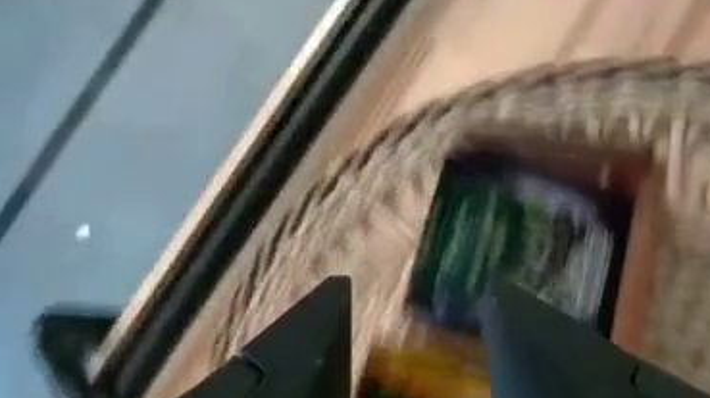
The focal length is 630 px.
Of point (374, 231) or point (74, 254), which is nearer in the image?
point (374, 231)

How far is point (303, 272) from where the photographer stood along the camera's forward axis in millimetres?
318

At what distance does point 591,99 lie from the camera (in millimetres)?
280

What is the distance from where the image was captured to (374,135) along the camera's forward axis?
1.064 feet

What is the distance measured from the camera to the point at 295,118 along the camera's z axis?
0.333 meters

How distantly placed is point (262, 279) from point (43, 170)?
5.339 feet

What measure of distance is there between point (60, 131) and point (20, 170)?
0.547ft

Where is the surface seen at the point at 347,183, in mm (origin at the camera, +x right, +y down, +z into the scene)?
(-4, -8, 321)

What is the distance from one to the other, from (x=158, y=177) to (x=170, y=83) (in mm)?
256

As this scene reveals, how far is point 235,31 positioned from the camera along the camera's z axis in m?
1.571

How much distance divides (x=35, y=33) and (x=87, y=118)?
42.6 cm

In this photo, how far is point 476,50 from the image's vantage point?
0.318m

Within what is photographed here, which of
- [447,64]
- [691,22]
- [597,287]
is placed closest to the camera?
[597,287]

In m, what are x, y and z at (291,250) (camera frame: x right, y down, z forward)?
(-0.033, 0.027, 0.324)

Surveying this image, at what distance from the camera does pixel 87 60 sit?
1786mm

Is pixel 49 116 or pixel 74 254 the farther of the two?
pixel 49 116

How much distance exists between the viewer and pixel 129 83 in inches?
66.35

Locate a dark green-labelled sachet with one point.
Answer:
(512, 245)
